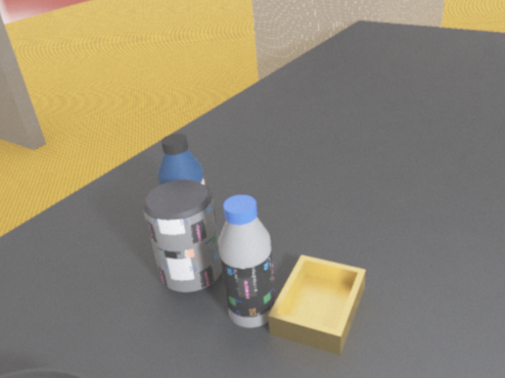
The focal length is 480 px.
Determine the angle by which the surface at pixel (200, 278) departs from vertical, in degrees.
0
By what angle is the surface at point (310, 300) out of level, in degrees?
0
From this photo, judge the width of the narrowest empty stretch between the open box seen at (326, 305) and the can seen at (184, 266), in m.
0.09
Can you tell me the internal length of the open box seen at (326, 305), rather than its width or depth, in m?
0.08
